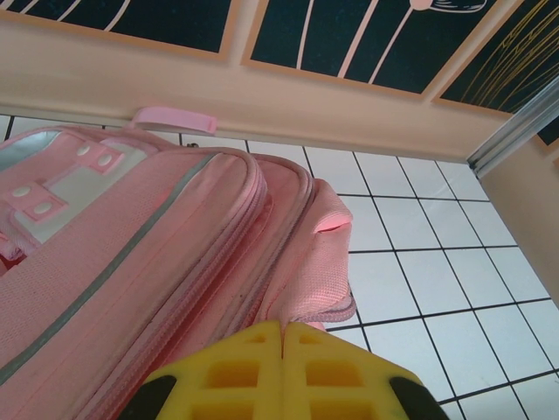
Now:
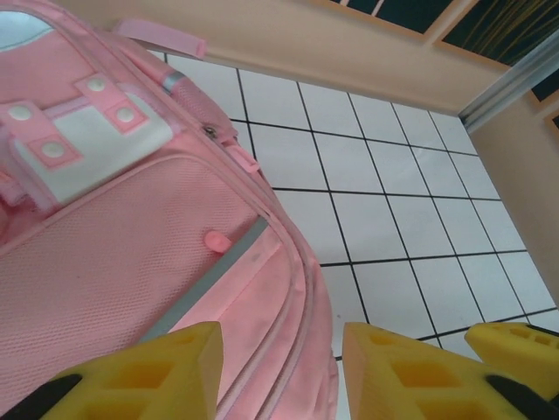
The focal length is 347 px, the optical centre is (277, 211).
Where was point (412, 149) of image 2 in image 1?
[420, 201]
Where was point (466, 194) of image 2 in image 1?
[480, 243]
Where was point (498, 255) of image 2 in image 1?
[518, 306]
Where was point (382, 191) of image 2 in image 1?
[391, 247]
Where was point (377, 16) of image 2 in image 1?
[374, 83]
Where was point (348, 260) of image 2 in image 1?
[358, 322]
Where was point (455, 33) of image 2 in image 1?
[452, 90]
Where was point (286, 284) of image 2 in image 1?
hidden
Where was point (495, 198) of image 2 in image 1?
[511, 244]
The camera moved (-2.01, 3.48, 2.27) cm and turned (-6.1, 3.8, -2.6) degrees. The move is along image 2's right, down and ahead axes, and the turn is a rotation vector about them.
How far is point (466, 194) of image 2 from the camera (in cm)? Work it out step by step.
Same point in image 1: (480, 243)
Lens distortion: small
With the camera's turn undone = (480, 243) rotated by (6.1, -3.8, 2.6) degrees = (448, 214)
Parallax in y = 214 - 194 = 20 px
Pixels from centre = 214 - 211 = 3 px
Depth = (focal length * move down - pixels from centre * move ahead) / parallax = (347 * 3.48 - 3 * 2.27) / 20 = (1207.56 - 6.81) / 20 = 1200.75 / 20 = 60.0 cm
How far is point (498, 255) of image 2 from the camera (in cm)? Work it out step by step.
Same point in image 1: (518, 306)
Lens distortion: small
With the camera's turn undone = (518, 306) rotated by (6.1, -3.8, 2.6) degrees = (477, 274)
Parallax in x = 477 - 498 = -21 px
Pixels from centre = 477 - 277 = 200 px
Depth = (focal length * move right - pixels from centre * move ahead) / parallax = (347 * (-2.01) - 200 * 2.27) / (-21) = (-697.47 - 454) / (-21) = -1151.47 / (-21) = 54.8 cm
